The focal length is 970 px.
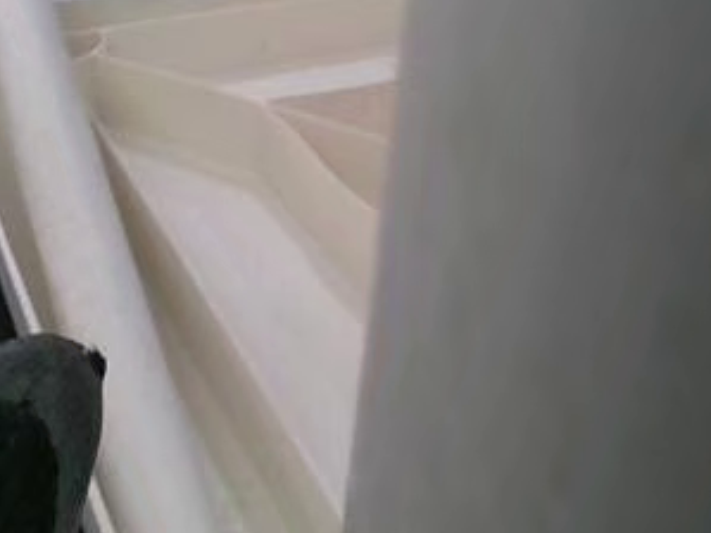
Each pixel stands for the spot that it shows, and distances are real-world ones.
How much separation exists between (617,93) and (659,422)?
1.8 cm

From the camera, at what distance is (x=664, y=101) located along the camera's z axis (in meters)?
0.049

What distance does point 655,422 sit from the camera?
54 millimetres

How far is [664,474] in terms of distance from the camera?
55 millimetres

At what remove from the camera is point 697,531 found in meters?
0.056

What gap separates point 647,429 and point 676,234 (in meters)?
0.012

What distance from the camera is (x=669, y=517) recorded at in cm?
5.6

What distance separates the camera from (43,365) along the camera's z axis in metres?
0.085

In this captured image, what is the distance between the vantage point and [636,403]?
55 mm

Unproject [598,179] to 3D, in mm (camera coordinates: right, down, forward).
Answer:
(13, -5, 52)

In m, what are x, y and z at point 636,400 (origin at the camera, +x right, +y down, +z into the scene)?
(0.015, 0.007, 0.055)

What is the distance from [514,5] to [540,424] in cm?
2.5

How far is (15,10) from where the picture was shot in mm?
389

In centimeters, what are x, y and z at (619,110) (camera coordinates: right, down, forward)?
(1.3, -0.8, 5.0)

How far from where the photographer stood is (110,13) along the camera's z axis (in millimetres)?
437
